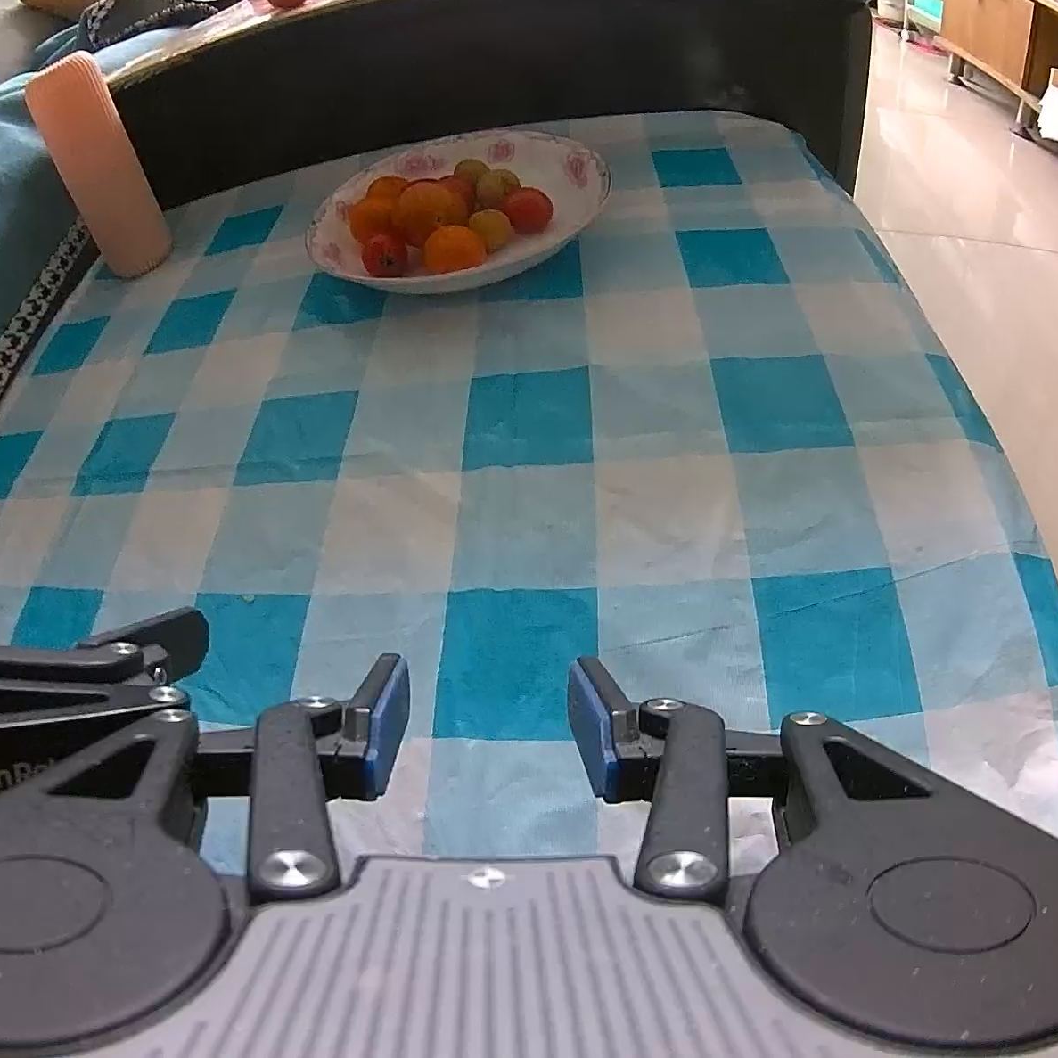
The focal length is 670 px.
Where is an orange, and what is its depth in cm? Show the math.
Location: (449, 247)
Endpoints: (422, 253), (483, 242)
Apparent size = √((483 - 422)² + (253 - 242)²) = 62 px
True size ≈ 3.3 cm
Depth = focal length · true size / apparent size = 670 · 3.3 / 62 = 35.7 cm
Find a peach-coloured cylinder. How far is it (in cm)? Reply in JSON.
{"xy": [69, 98], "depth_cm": 32.2}
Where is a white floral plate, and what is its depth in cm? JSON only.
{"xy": [559, 167], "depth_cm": 38.3}
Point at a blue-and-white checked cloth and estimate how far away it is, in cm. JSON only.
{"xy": [702, 452], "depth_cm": 26.2}
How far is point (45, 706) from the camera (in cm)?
10.5
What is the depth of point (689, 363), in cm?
29.2
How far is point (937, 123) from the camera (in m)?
1.051
